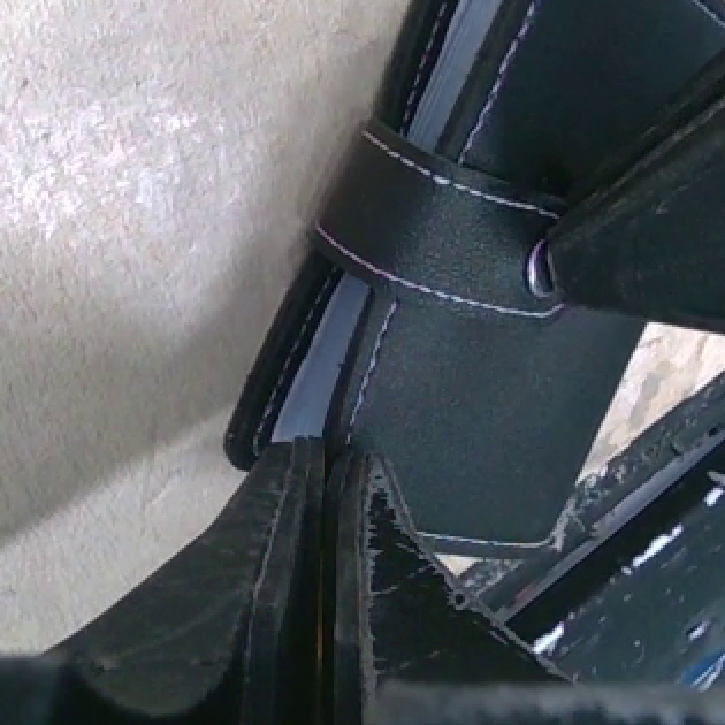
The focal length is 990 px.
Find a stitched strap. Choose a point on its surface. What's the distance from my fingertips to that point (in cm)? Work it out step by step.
Where the fingertips would meet: pixel (330, 468), depth ≈ 14.8 cm
Stitched strap: pixel (431, 229), depth ≈ 14.4 cm
Forward = object depth - fingertip depth = 14.4 - 14.8 = -0.4 cm
Right of the fingertips ≈ 1.5 cm
Down from the fingertips ≈ -3.5 cm
Total distance = √(forward² + right² + down²) = √((-0.4)² + 1.5² + (-3.5)²) = 3.8 cm
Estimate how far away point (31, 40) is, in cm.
12.5
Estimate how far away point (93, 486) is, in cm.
15.2
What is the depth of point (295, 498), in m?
0.12
